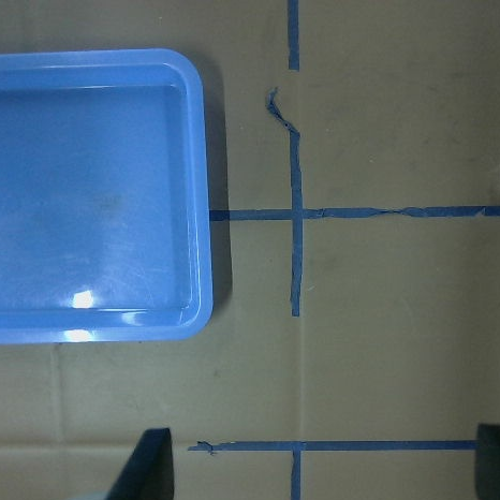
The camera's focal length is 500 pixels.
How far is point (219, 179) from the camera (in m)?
0.481
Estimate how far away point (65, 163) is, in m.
0.481
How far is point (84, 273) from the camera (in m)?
0.495
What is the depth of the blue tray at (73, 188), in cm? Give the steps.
Physical span ≈ 26.1 cm
Opposite edges: (69, 52), (76, 340)
Span in the image = √((76 − 69)² + (340 − 52)²) = 288 px
Distance = focal length × physical span / span in the image = 500 × 26.1 / 288 = 45.3 cm
